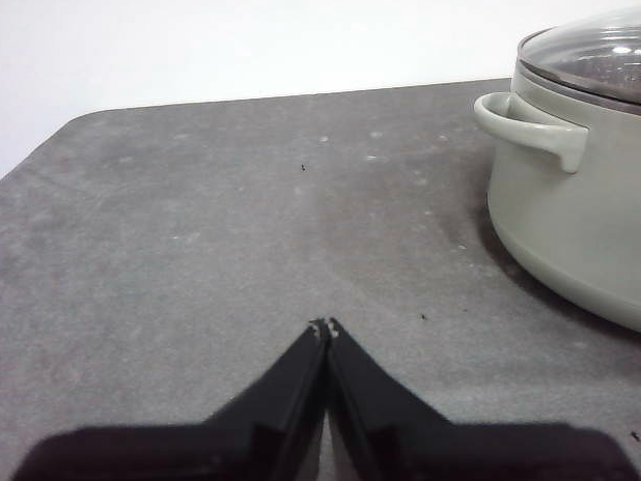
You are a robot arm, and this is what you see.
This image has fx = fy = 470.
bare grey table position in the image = column 193, row 218
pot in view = Yep.
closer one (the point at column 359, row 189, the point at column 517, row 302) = point at column 517, row 302
